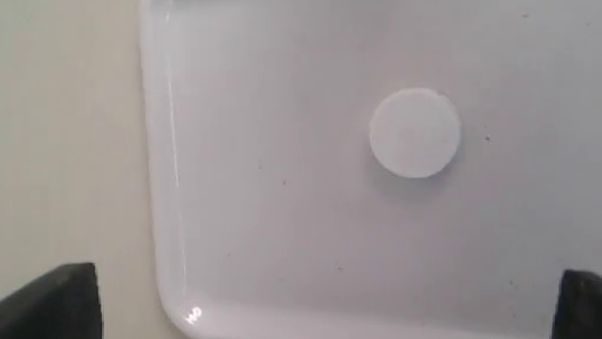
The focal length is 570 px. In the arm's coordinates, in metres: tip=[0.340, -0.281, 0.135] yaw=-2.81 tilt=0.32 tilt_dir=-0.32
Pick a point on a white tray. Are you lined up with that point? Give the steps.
White tray: pixel (555, 24)
Going straight down, the gripper lands at: (413, 175)
Gap right in the image: about 0.055 m
Gap up in the image: about 0.066 m
Image right, in the arm's axes = (cos(yaw), sin(yaw)) = (cos(-2.81), sin(-2.81)) = (-0.946, -0.326)
Image up, in the arm's axes = (-sin(yaw), cos(yaw)) = (0.326, -0.946)
Move = gap right * image right + gap up * image up = 0.055 * (-0.946, -0.326) + 0.066 * (0.326, -0.946) = (-0.031, -0.080) m
Target = tip + move = (0.340, -0.281) + (-0.031, -0.080) = (0.309, -0.361) m
Length of the move = sqrt((-0.031)^2 + (-0.080)^2) = 0.086 m
Lined up (within 0.02 m)? 0.086 >= 0.02, so no
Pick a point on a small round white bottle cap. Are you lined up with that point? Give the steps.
Small round white bottle cap: pixel (415, 126)
Going straight down, the gripper lands at: (413, 175)
Gap right in the image: about -0.001 m
Gap up in the image: about 0.022 m
Image right, in the arm's axes = (cos(yaw), sin(yaw)) = (cos(-2.81), sin(-2.81)) = (-0.946, -0.326)
Image up, in the arm's axes = (-sin(yaw), cos(yaw)) = (0.326, -0.946)
Move = gap right * image right + gap up * image up = -0.001 * (-0.946, -0.326) + 0.022 * (0.326, -0.946) = (0.008, -0.020) m
Target = tip + move = (0.340, -0.281) + (0.008, -0.020) = (0.348, -0.301) m
Length of the move = sqrt(0.008^2 + (-0.020)^2) = 0.022 m
Lined up (within 0.02 m)? 0.022 >= 0.02, so no
